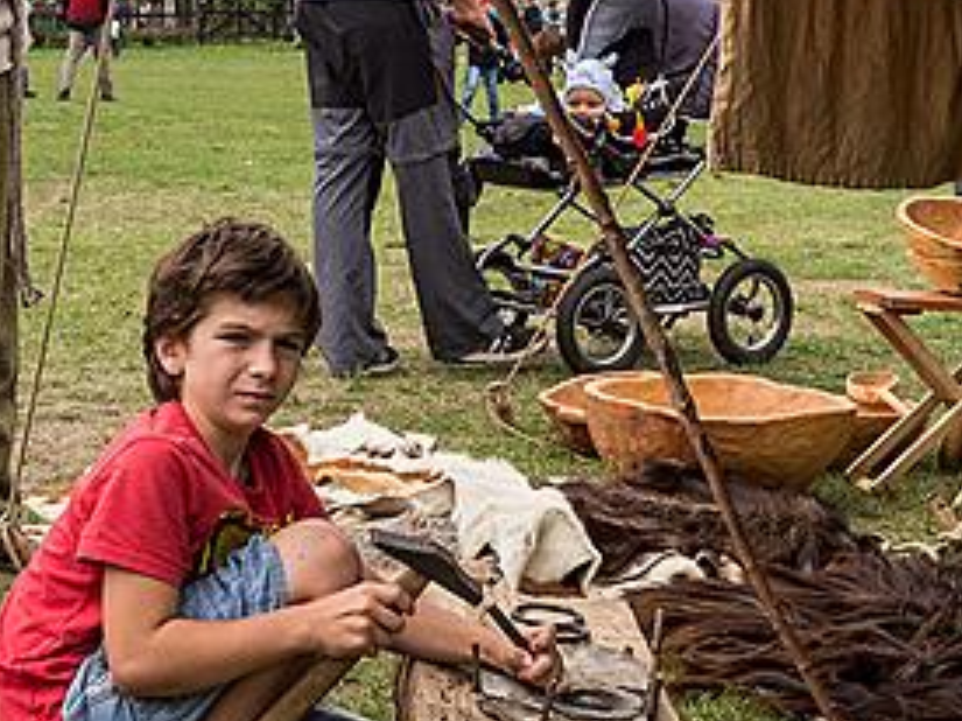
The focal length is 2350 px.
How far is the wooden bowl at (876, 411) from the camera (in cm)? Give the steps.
Edges: (851, 373), (851, 465)
True span ≈ 20.7 cm
Span in the image = 465 - 373 = 92 px
Depth = focal length * true span / span in the image = 2350 * 20.7 / 92 = 528.8 cm
